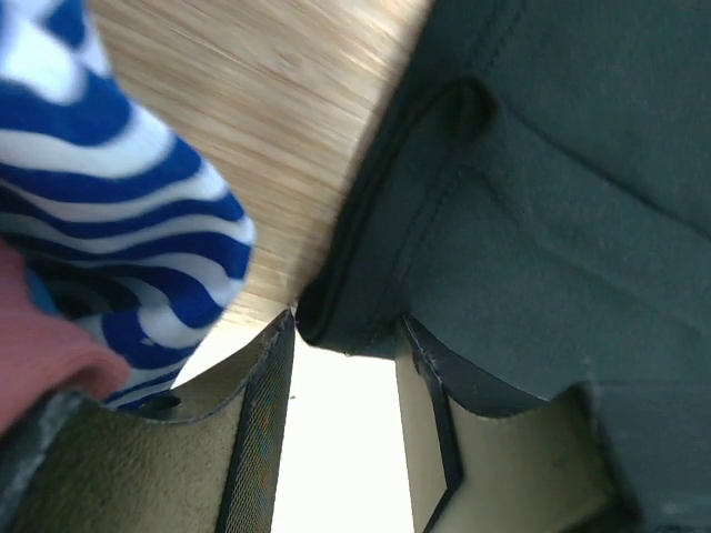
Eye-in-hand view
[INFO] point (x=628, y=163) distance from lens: 14.4cm
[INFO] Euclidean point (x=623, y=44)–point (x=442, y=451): 12.5cm
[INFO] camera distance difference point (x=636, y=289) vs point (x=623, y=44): 4.1cm
